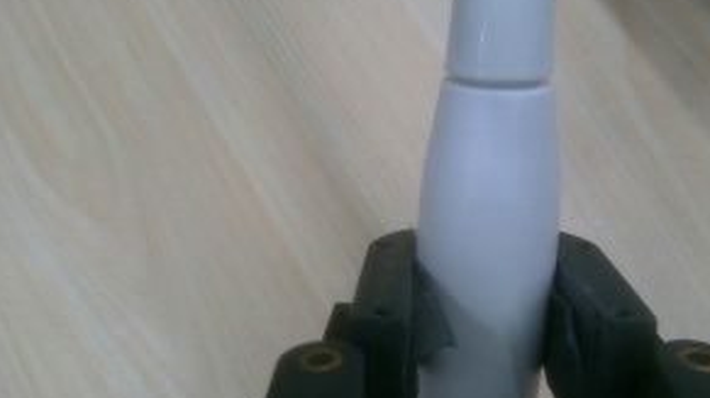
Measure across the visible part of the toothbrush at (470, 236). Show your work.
True size ≈ 2.3 cm
Edges: (418, 236), (557, 237)
Size in pixels = √((557 - 418)² + (237 - 236)²) = 139 px
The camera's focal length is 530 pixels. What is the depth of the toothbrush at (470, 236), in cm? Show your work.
Depth = focal length × true size / size in pixels = 530 × 2.3 / 139 = 8.8 cm
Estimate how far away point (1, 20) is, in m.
0.195
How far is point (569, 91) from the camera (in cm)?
19.0
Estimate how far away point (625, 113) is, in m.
0.189
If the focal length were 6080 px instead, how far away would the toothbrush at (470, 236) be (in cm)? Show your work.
Depth = focal length × true size / size in pixels = 6080 × 2.3 / 139 = 100.6 cm
